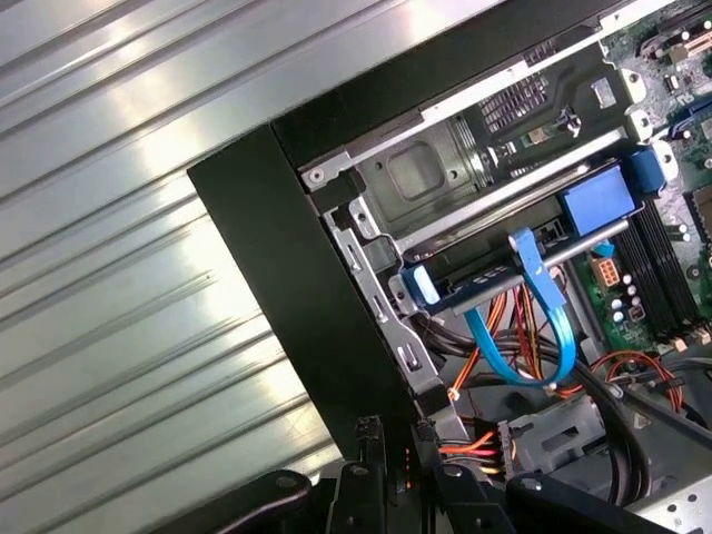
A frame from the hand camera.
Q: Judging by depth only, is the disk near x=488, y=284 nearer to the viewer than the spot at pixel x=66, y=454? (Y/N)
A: Y.
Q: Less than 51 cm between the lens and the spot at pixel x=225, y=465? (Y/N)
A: Y.
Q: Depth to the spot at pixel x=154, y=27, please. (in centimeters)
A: Around 31.4 cm.
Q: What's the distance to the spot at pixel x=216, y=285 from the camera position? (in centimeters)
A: Around 33.7 cm.
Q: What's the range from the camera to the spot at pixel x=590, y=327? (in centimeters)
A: Around 34.7 cm.
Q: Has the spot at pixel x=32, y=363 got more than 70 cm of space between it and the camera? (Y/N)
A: N.
